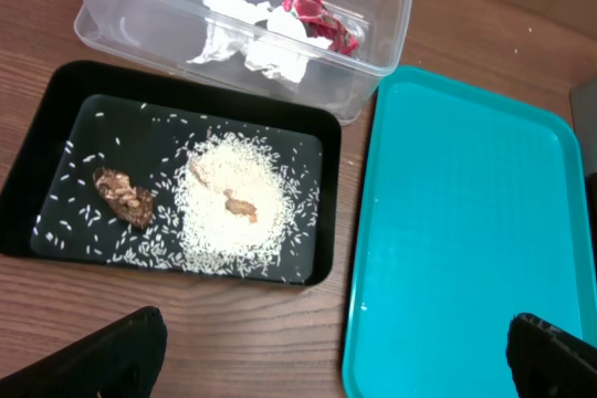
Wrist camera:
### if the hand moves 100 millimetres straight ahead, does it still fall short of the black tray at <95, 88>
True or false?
true

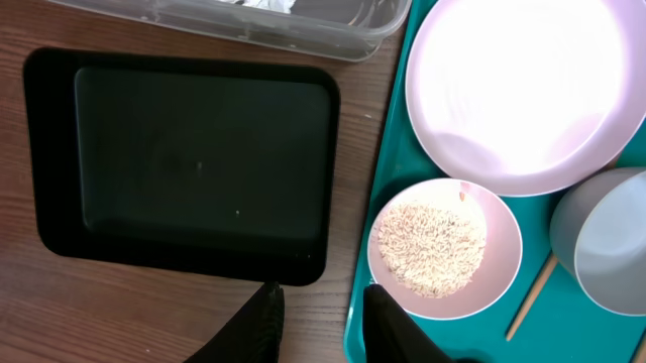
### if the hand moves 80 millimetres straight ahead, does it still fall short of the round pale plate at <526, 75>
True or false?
true

